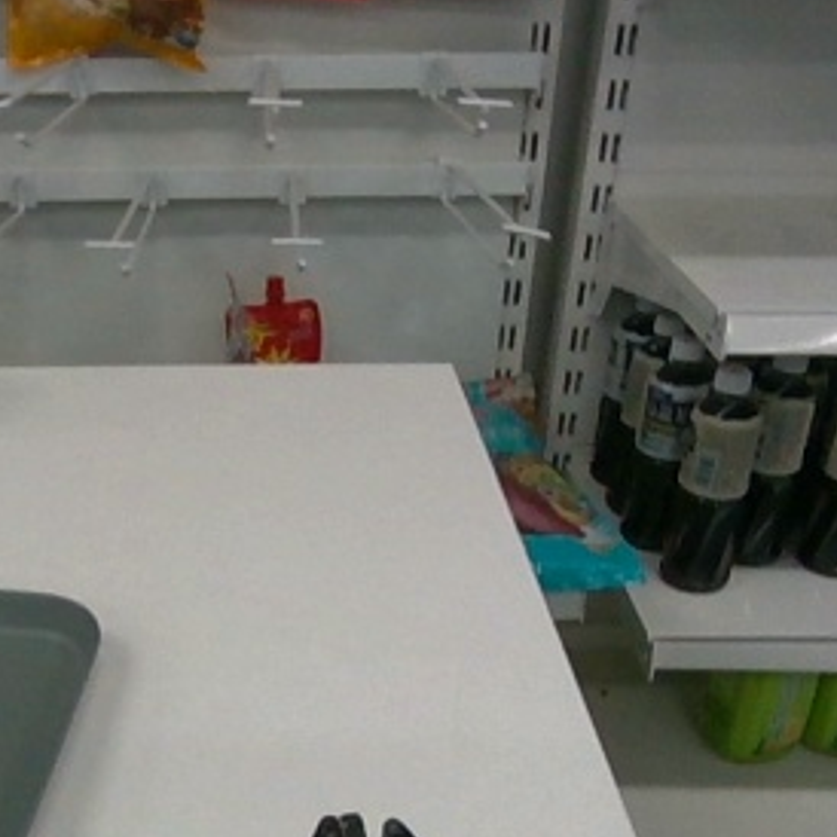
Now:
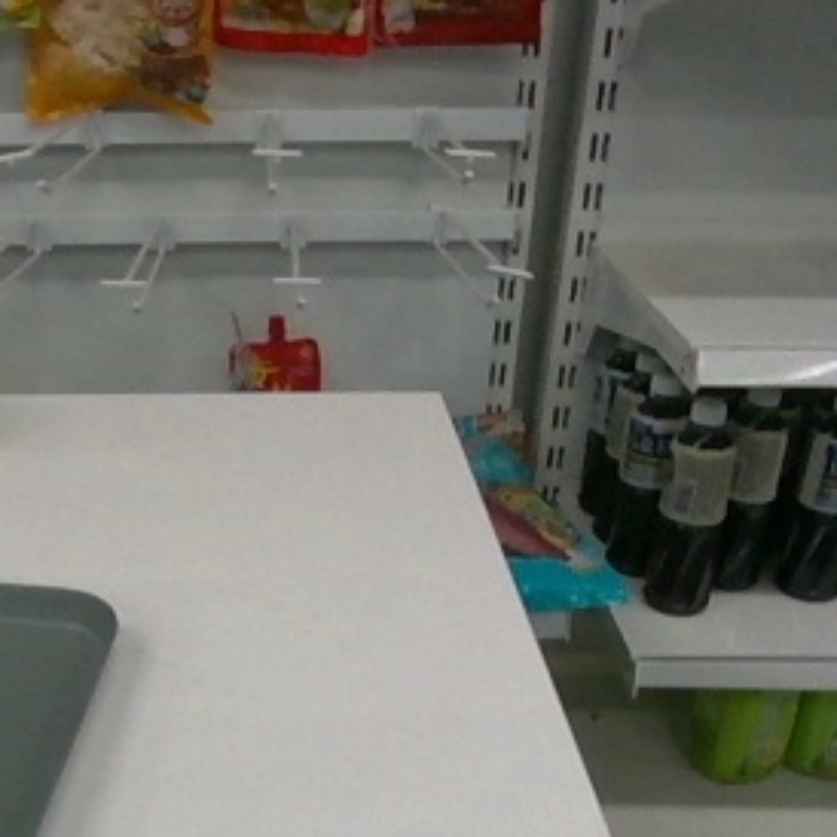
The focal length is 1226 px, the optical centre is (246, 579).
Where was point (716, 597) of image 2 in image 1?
[736, 573]
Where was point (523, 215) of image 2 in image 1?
[536, 168]
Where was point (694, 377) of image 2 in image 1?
[722, 344]
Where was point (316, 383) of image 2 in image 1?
[316, 348]
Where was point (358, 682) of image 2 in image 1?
[367, 700]
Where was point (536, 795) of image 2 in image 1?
[567, 835]
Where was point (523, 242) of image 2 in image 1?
[536, 197]
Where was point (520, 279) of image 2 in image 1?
[533, 238]
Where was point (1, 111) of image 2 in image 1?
out of view
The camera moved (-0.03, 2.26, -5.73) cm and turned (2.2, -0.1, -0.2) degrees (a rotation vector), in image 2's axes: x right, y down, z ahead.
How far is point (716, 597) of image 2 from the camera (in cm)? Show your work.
In image 1: (736, 573)
Lens distortion: small
With the camera's turn undone = (736, 573) rotated by (-2.2, 0.1, 0.2) degrees = (739, 622)
Parallax in y = 622 - 597 = 25 px
Pixels from centre = 622 - 579 = 43 px
Depth = (focal length * move down - pixels from centre * move ahead) / parallax = (1226 * 2.26 - 43 * (-5.73)) / 25 = (2770.76 - (-246.39)) / 25 = 3017.15 / 25 = 120.7 cm
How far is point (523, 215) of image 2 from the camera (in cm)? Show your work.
In image 1: (536, 168)
Lens distortion: small
With the camera's turn undone = (536, 168) rotated by (-2.2, 0.1, 0.2) degrees = (536, 221)
Parallax in x = 536 - 523 = 13 px
Pixels from centre = 536 - 246 = 290 px
Depth = (focal length * move right - pixels from centre * move ahead) / parallax = (1226 * (-0.03) - 290 * (-5.73)) / 13 = (-36.78 - (-1661.7)) / 13 = 1624.92 / 13 = 125.0 cm
